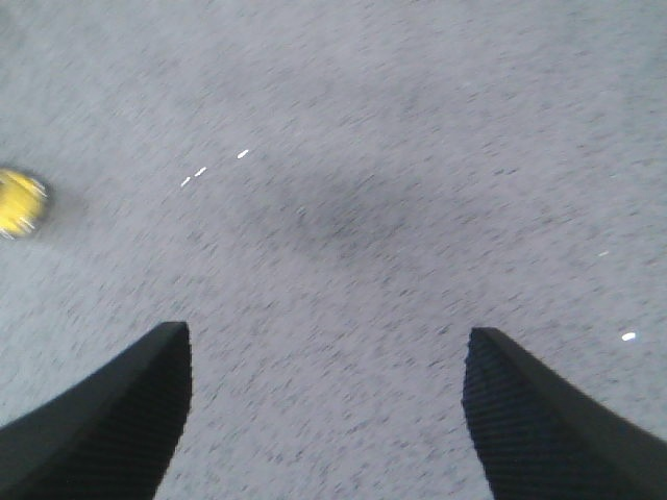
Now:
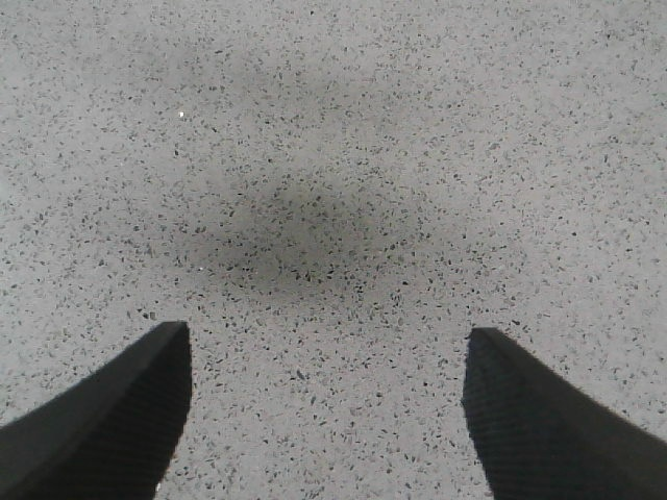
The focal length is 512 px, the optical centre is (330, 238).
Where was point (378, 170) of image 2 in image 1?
[339, 357]
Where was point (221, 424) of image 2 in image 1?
out of view
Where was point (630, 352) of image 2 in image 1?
out of view
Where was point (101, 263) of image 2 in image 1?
hidden
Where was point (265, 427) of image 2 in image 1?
out of view
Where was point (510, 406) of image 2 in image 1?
on the gripper
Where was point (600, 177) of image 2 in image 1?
hidden
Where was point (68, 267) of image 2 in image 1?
hidden
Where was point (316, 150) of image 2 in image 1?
[285, 338]
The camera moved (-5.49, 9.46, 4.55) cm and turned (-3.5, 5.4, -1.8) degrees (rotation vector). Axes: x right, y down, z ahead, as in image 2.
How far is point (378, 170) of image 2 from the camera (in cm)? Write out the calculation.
Same point in image 1: (339, 357)
Lens distortion: small
With the camera's turn undone = (339, 357) rotated by (3.5, -5.4, 1.8) degrees = (288, 324)
Shift in y = 324 - 170 = 154 px
Pixels from centre = 324 - 238 = 86 px
Depth = (focal length × move down - pixels from centre × move ahead) / shift = (512 × 9.46 - 86 × 4.55) / 154 = (4843.52 - 391.3) / 154 = 4452.22 / 154 = 28.9 cm
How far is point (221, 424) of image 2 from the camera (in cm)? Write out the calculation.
Same point in image 1: out of view, so can't triangulate
Depth ≈ 25.0 cm
